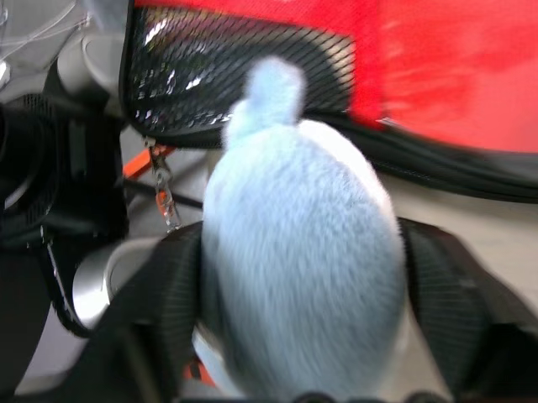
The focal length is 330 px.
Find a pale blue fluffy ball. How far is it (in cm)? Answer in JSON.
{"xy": [303, 276], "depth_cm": 7.5}
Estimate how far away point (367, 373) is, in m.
0.077
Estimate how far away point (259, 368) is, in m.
0.080
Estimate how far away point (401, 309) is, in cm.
8.0
